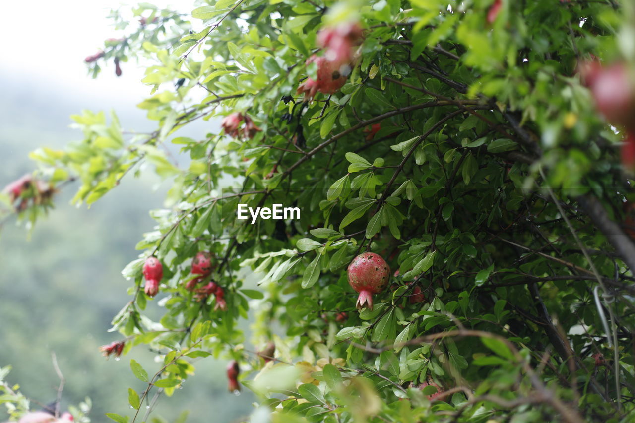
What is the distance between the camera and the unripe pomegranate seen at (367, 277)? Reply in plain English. In this image, the depth of the unripe pomegranate seen at (367, 277) is roughly 580 mm.
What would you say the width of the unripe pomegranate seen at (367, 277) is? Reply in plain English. The real width of the unripe pomegranate seen at (367, 277) is roughly 45 mm.
